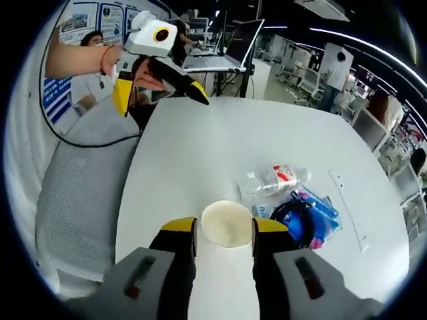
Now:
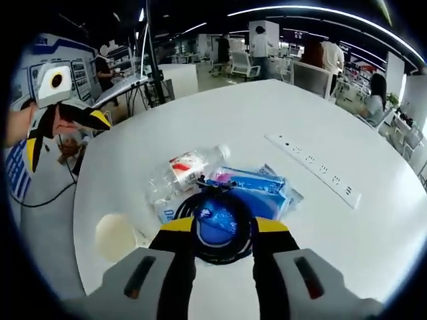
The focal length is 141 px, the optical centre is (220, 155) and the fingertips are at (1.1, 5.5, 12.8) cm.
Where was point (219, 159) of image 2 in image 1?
[303, 179]
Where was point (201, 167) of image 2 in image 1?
[294, 182]
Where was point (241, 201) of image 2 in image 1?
[311, 216]
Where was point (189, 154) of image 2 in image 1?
[288, 168]
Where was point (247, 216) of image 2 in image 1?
[312, 229]
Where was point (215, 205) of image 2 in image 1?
[294, 213]
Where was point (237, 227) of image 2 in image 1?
[301, 235]
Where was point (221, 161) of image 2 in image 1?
[303, 181]
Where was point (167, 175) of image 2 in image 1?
[268, 178]
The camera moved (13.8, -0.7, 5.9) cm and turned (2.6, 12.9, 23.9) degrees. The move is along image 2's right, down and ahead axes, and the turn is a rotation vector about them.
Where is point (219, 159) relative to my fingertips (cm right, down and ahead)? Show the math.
In image 1: (303, 179)
Lens distortion: too large to triangulate
Depth ≈ 26.3 cm
Right of the camera ≈ -0.3 cm
Down from the camera ≈ 0.6 cm
Offset = (right, down, depth) - fingertips = (-0.3, 0.6, 26.3) - (1.1, 5.5, 12.8) = (-1.4, -4.9, 13.5) cm
Would the fingertips close on that exact spot? no
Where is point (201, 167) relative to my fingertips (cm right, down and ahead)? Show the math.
In image 1: (294, 182)
Lens distortion: too large to triangulate
Depth ≈ 23.1 cm
Right of the camera = (x - centre x) × depth / focal length = (201 - 220) × 23.1 / 141 = -3.1 cm
Down from the camera = (y - centre y) × depth / focal length = (167 - 155) × 23.1 / 141 = 2.0 cm
Offset = (right, down, depth) - fingertips = (-3.1, 2.0, 23.1) - (1.1, 5.5, 12.8) = (-4.2, -3.5, 10.3) cm
Would the fingertips close on that exact spot? no
